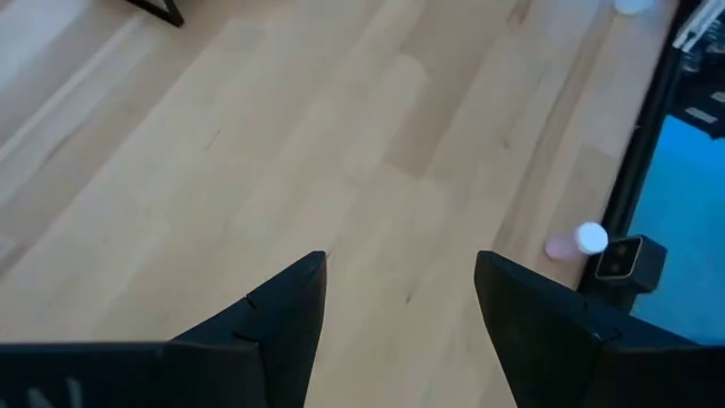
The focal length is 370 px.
The straight-line distance between the gripper tips and the bottle at (587, 239) is 27 cm.
